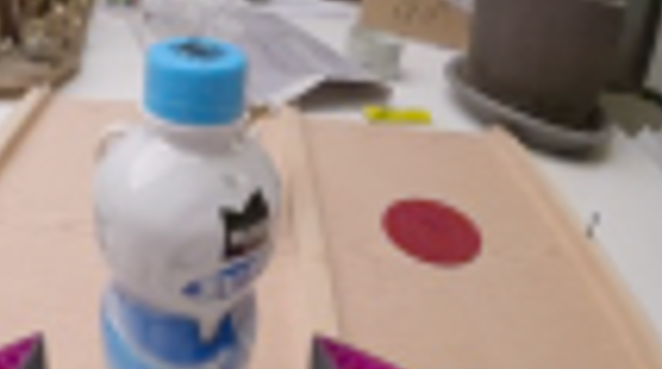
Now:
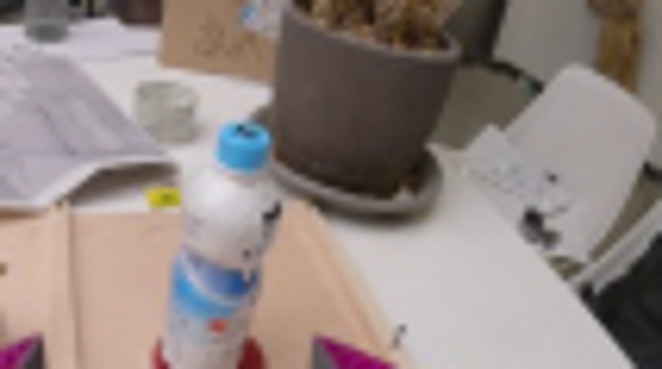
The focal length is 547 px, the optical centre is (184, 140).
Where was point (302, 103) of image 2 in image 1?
[499, 40]
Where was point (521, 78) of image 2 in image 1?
out of view
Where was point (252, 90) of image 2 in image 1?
[444, 52]
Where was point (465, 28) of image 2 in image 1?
[621, 53]
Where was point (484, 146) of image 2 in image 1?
[640, 148]
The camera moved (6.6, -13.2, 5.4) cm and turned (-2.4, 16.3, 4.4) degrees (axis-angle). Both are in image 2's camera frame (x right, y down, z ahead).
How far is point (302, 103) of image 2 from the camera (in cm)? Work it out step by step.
In image 1: (499, 40)
Lens distortion: too large to triangulate
Depth ~ 61.1 cm
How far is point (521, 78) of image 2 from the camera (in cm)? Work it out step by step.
In image 1: out of view, so can't triangulate
Depth ~ 347.9 cm
